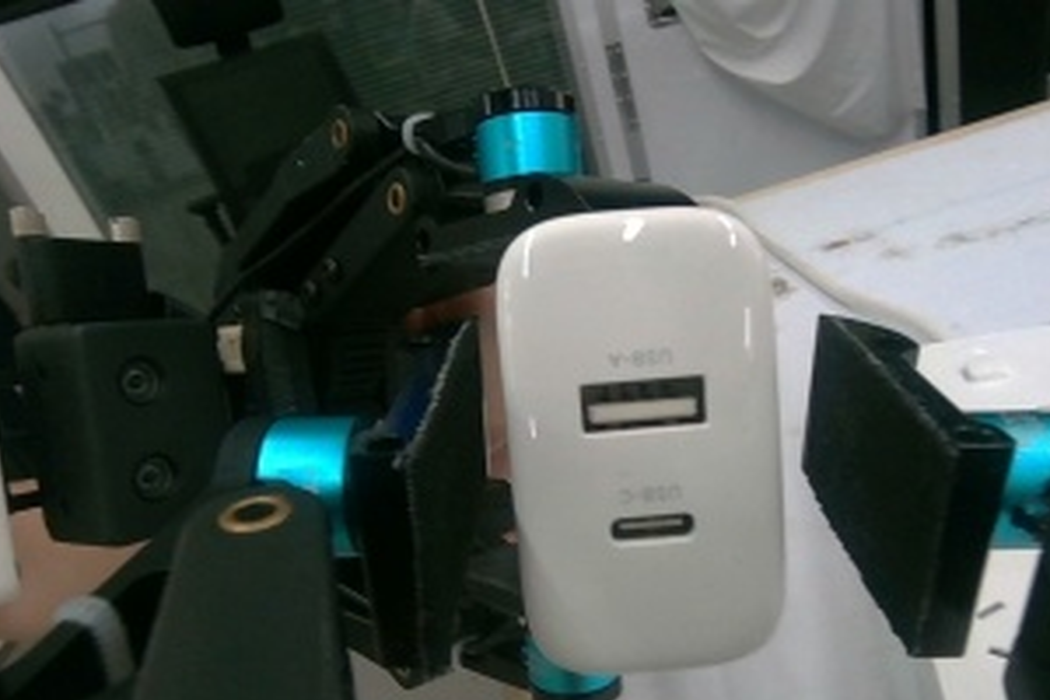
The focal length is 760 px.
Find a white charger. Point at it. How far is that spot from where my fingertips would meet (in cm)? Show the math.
Where the fingertips would meet: pixel (647, 463), depth ≈ 11.2 cm
White charger: pixel (631, 288), depth ≈ 8.5 cm
Forward = object depth - fingertip depth = 8.5 - 11.2 = -2.7 cm
Right of the fingertips ≈ -0.4 cm
Down from the fingertips ≈ -2.1 cm
Straight-line distance = √(forward² + right² + down²) = √((-2.7)² + (-0.4)² + (-2.1)²) = 3.4 cm
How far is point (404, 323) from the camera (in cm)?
16.3
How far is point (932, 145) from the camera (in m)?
0.602
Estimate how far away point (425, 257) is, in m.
0.132
